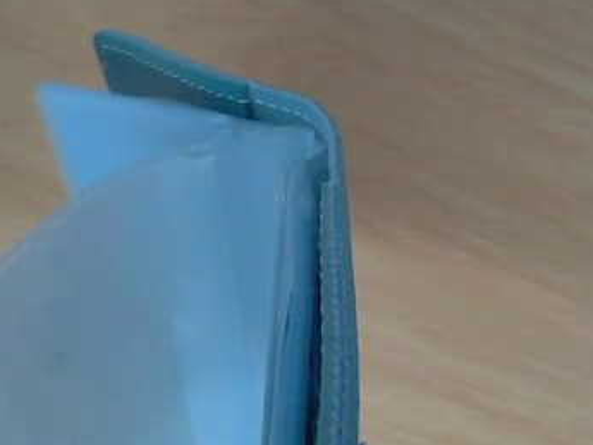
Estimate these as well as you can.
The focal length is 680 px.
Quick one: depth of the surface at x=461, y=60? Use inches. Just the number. 11.7
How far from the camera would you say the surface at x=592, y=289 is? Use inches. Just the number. 11.7
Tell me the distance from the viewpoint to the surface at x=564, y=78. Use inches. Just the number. 11.7
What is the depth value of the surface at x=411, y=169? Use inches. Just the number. 11.6
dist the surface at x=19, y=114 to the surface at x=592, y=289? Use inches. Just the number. 10.2
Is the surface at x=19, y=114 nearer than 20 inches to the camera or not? yes
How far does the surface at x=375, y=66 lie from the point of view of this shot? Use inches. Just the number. 11.6
